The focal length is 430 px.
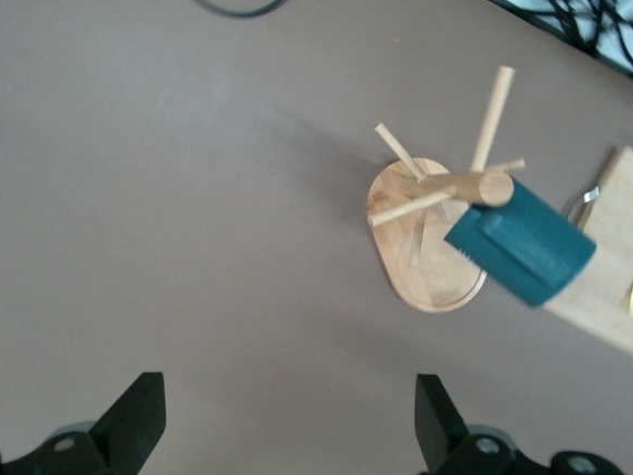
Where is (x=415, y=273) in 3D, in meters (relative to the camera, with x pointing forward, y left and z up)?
(0.587, -0.137, -0.049)

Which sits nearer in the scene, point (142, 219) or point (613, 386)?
point (142, 219)

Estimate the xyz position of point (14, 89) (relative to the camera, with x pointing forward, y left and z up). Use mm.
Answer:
(556, 398, 195)

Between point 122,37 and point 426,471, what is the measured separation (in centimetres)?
74.0

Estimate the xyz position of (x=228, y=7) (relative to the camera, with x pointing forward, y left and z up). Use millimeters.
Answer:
(550, 115, 299)

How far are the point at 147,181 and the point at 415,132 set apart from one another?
0.37 meters

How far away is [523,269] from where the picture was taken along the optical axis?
0.33 m

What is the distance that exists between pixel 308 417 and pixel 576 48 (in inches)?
24.81

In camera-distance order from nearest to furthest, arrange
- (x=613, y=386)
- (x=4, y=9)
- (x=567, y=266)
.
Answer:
(x=567, y=266) → (x=4, y=9) → (x=613, y=386)

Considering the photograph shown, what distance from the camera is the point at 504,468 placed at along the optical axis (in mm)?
97

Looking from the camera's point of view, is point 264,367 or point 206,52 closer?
point 206,52

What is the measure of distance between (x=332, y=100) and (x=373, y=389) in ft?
1.34

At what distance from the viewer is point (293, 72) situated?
56.1cm

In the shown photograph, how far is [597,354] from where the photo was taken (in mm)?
614

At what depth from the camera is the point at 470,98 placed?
0.57m

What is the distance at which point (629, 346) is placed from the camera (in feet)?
1.96

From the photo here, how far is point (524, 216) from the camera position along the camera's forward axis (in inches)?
12.57

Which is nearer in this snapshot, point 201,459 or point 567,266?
point 567,266

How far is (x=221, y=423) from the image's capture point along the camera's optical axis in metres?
0.62

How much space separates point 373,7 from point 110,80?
0.36 m

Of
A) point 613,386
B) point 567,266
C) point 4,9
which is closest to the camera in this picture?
point 567,266

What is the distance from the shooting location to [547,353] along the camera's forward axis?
61.3cm

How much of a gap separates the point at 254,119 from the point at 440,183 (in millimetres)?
290
